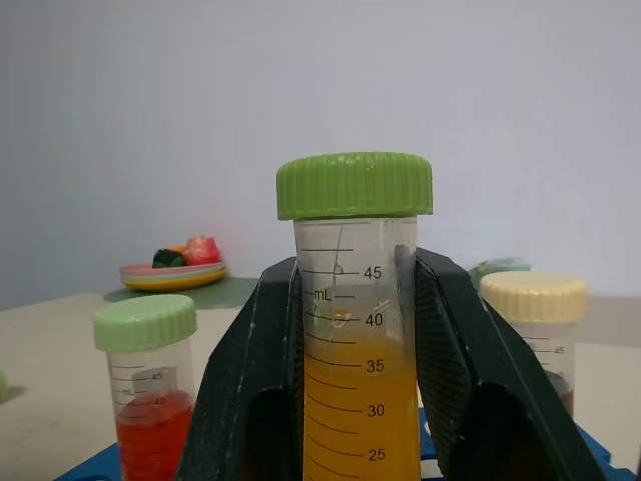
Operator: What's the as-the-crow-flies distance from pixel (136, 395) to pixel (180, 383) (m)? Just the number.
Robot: 0.015
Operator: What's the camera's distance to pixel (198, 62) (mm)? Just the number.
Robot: 792
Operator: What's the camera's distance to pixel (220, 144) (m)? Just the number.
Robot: 0.802
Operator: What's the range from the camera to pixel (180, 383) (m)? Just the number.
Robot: 0.142
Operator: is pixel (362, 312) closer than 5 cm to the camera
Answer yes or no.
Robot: no
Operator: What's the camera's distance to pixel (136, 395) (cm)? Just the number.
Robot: 13.7
